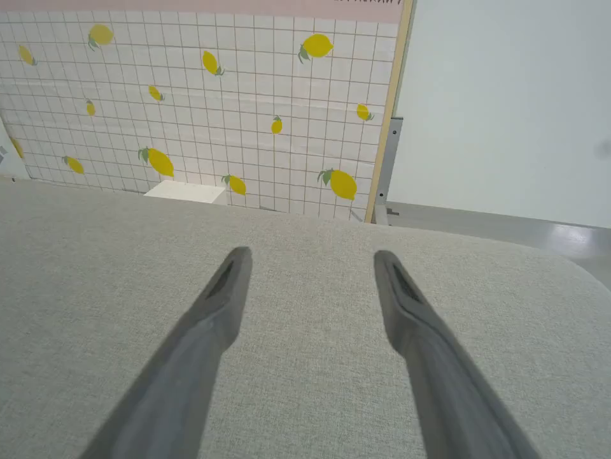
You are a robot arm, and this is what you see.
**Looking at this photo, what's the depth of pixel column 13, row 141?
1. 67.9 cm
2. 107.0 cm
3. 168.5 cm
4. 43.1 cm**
2

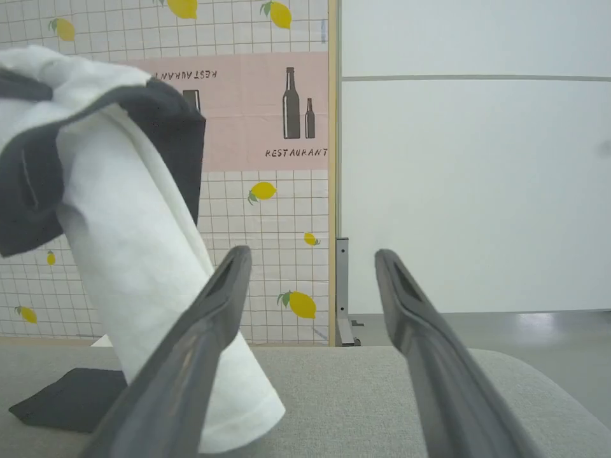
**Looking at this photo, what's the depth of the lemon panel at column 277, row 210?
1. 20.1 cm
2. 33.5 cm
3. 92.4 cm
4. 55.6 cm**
3

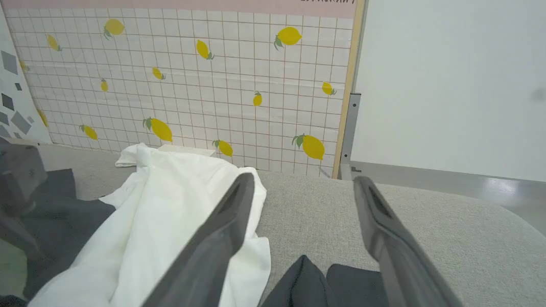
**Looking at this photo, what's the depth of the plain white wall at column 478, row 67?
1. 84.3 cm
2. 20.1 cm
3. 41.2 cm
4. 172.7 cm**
1

